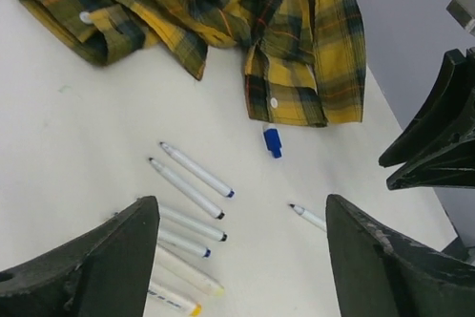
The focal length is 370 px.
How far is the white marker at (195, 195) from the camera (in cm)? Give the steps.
Actual size ≈ 8.4 cm
Edge pixels: (149, 158), (222, 217)
Apparent size = √((222 − 149)² + (217 − 158)²) = 94 px
Distance = focal length × actual size ÷ apparent size = 370 × 8.4 ÷ 94 = 33.1 cm
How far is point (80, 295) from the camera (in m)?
0.08
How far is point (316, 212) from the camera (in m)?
0.42
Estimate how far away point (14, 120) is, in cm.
27.9
